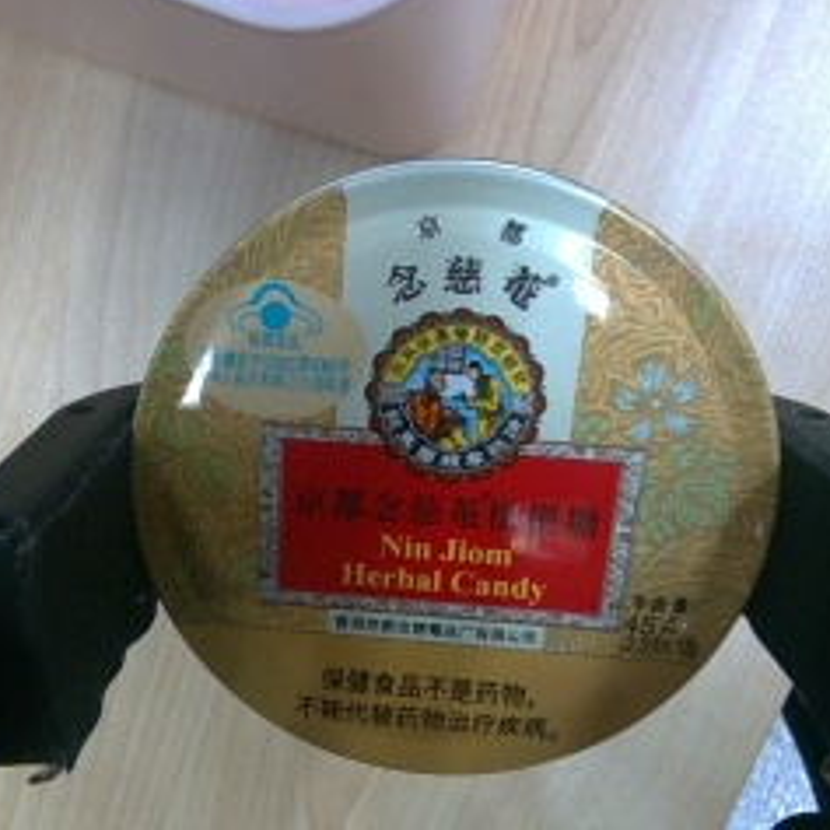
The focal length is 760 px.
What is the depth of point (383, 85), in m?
0.152
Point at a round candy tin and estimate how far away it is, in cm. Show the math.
Location: (460, 432)
Endpoints: (138, 467), (775, 467)
Span in pixels = 775 - 138 = 637 px
Real span ≈ 6.8 cm
Distance = focal length × real span / span in pixels = 760 × 6.8 / 637 = 8.1 cm
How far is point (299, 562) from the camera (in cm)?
8.4
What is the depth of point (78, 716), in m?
0.074
